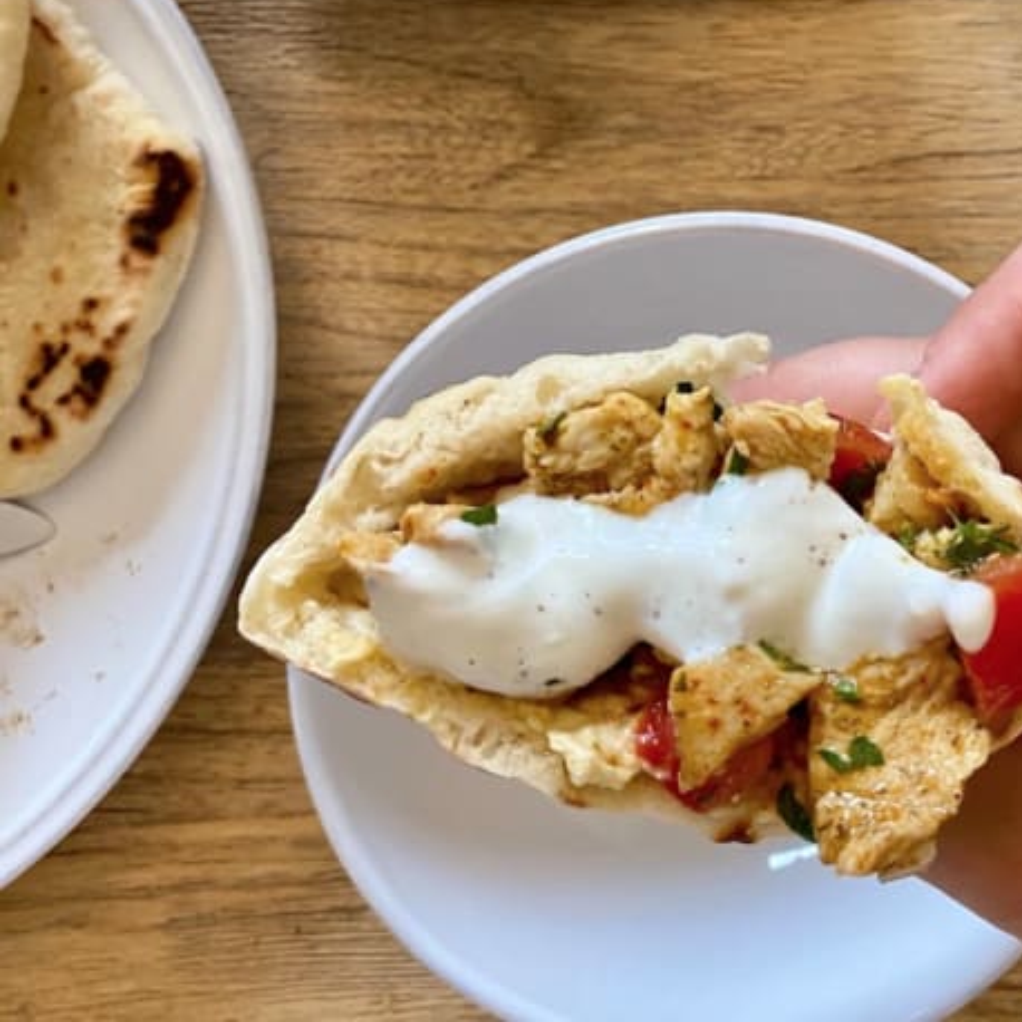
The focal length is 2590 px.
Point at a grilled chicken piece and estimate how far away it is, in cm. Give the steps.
Location: (904, 753)
Edge pixels: (853, 873), (933, 646)
Size in pixels = sqrt((933 - 853)^2 + (873 - 646)^2) = 241 px
Actual size ≈ 3.4 cm
Distance from the camera = focal length * actual size / size in pixels = 2590 * 3.4 / 241 = 36.5 cm
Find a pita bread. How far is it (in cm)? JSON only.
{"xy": [596, 724], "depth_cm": 37.9}
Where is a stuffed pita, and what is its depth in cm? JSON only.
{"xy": [650, 563], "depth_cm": 37.0}
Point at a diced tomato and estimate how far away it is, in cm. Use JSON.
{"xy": [1018, 639], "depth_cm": 36.1}
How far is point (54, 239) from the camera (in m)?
0.476
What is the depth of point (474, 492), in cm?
39.0
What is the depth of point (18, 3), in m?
0.460
